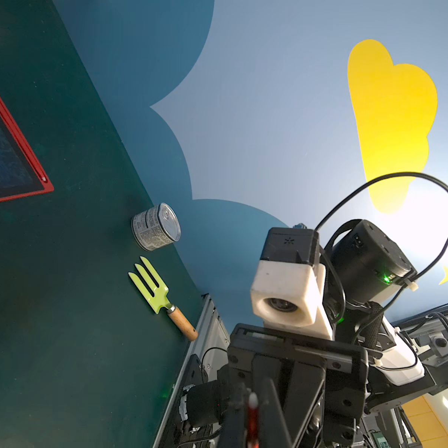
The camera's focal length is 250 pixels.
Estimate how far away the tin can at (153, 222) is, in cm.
44.4
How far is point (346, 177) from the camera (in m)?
0.575
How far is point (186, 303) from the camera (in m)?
0.576
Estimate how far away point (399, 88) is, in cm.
49.9
